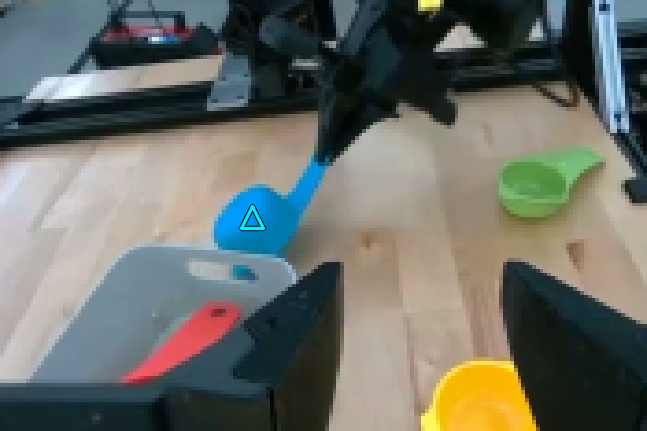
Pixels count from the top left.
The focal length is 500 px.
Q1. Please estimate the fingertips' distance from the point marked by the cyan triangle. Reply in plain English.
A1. The point marked by the cyan triangle is 12.0 inches away.

